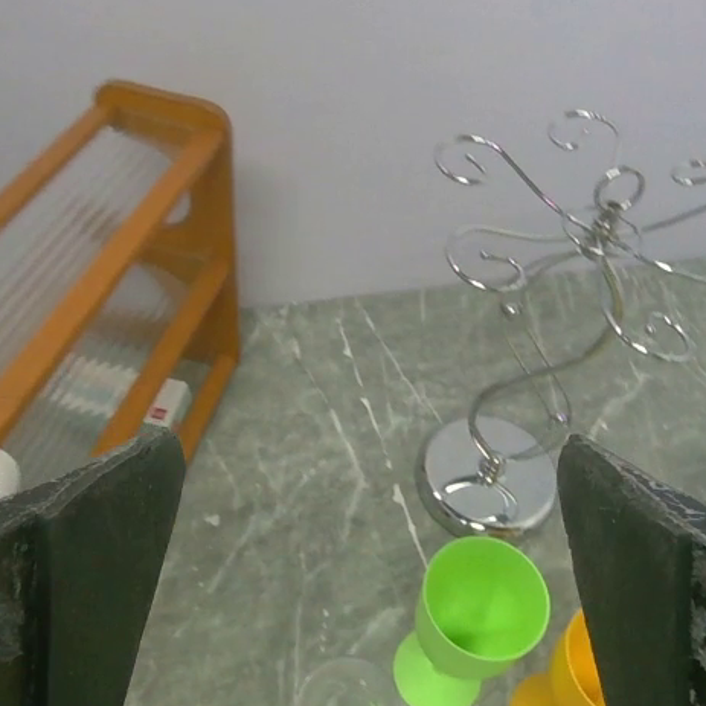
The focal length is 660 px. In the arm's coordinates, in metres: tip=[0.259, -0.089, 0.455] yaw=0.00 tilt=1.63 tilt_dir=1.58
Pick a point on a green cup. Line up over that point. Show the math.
Green cup: pixel (484, 596)
Where the gripper would land: below the image
Error right in the image ~ 0.122 m
Error up in the image ~ 0.113 m
Image right, in the arm's axes = (cos(yaw), sin(yaw)) = (cos(0.00), sin(0.00)) = (1.000, 0.000)
Image up, in the arm's axes = (-sin(yaw), cos(yaw)) = (0.000, 1.000)
Move = error right * image right + error up * image up = 0.122 * (1.000, 0.000) + 0.113 * (0.000, 1.000) = (0.122, 0.113) m
New position = tip + move = (0.259, -0.089) + (0.122, 0.113) = (0.381, 0.024) m
Length of the move = sqrt(0.122**2 + 0.113**2) = 0.166 m
Already lined up (within 0.02 m)? 0.166 >= 0.02, so no
